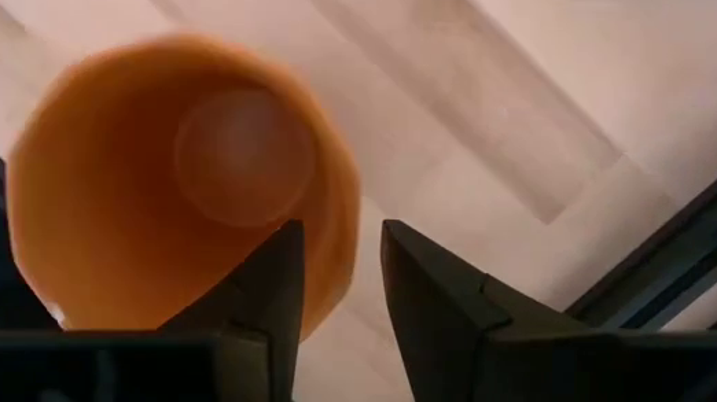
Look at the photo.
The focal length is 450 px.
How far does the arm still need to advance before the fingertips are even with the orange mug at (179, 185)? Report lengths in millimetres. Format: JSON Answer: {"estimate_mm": 77}
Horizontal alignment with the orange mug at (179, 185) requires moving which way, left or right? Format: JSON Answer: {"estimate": "left"}
